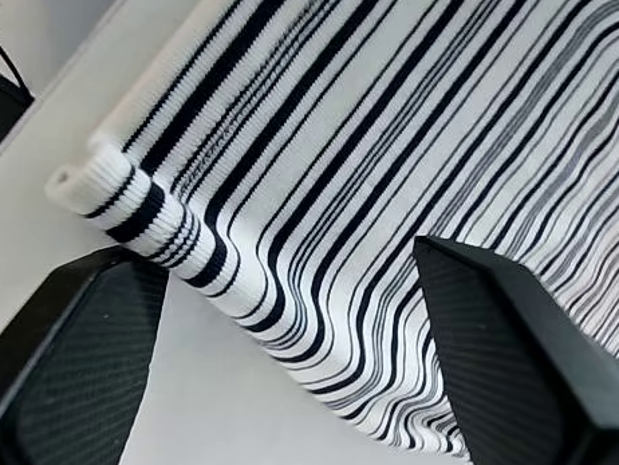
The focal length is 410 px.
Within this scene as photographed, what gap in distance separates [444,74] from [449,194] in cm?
3.7

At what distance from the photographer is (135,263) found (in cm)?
7.7

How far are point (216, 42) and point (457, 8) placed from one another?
6.4 centimetres

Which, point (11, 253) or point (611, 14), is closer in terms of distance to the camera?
point (11, 253)

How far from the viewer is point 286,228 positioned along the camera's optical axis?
10.6cm

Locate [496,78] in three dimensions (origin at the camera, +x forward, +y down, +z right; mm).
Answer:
(120, -45, 55)

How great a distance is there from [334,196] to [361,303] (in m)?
0.038

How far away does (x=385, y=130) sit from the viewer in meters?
0.110

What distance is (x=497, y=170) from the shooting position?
5.31 inches

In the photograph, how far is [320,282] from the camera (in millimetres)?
118

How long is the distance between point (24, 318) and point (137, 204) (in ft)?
0.088

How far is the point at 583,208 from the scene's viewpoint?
159mm

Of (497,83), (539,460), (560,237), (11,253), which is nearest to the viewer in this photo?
(539,460)

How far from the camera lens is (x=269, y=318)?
0.347 ft

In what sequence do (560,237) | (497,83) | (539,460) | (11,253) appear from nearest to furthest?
(539,460) < (11,253) < (497,83) < (560,237)

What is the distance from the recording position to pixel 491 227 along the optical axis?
0.144 m

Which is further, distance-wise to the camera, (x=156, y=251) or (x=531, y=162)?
(x=531, y=162)

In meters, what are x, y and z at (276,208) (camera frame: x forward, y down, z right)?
(0.103, -0.006, -0.008)

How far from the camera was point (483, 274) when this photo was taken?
0.231 feet

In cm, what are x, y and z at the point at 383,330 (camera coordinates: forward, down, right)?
(13.6, 3.2, 2.5)

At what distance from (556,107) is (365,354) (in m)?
0.102

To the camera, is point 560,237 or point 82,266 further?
point 560,237

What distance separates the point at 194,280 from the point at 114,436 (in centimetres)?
3.2
